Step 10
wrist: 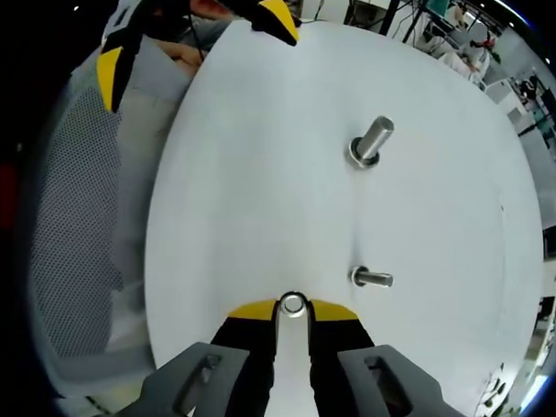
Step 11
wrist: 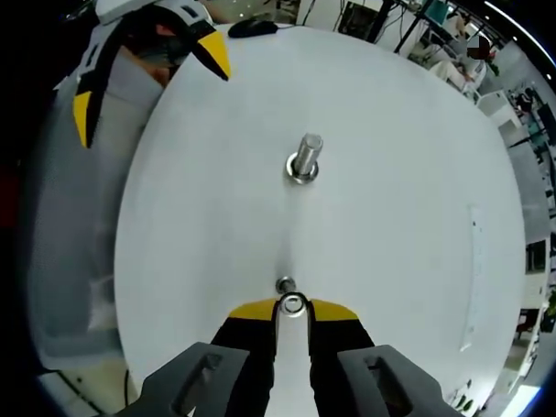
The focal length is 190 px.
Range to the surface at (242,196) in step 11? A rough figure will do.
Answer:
Approximately 8 inches.
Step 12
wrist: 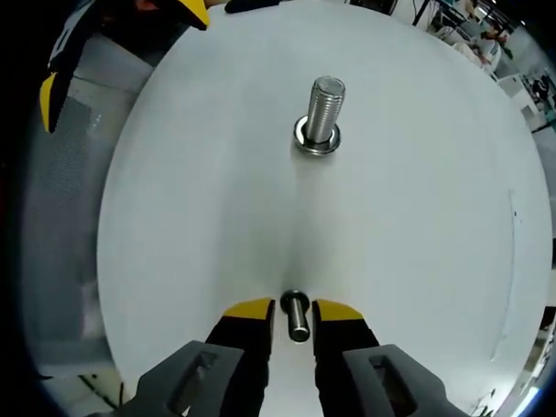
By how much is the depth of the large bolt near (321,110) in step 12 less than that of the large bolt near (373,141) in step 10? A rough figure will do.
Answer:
2 inches.
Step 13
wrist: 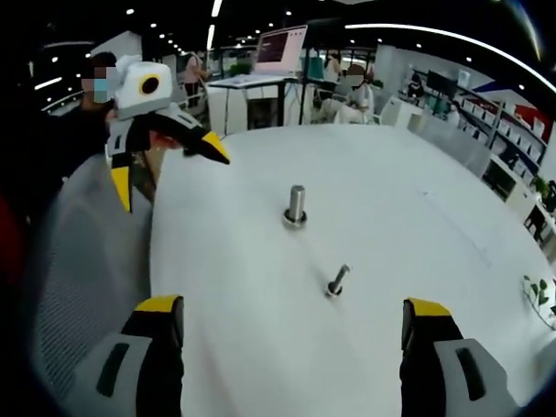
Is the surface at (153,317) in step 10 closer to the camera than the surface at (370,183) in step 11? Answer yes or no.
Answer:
Yes.
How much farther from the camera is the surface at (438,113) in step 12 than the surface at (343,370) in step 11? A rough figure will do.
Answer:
5 inches.
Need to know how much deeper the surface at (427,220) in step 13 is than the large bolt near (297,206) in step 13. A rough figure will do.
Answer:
Approximately 2 inches.
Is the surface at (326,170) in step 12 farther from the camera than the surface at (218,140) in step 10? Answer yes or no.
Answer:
No.
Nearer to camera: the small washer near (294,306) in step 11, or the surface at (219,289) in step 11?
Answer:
The small washer near (294,306) in step 11.
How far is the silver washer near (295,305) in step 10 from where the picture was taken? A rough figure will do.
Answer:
Approximately 5 inches.
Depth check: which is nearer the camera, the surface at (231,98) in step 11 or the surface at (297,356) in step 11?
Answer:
The surface at (297,356) in step 11.
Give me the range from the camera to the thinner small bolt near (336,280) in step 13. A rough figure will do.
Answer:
Approximately 8 inches.
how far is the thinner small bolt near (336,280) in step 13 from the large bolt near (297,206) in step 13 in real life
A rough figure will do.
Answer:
Approximately 5 inches.
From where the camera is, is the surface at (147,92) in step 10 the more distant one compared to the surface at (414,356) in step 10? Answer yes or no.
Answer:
Yes.
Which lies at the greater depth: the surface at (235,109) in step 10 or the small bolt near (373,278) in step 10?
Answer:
The surface at (235,109) in step 10.
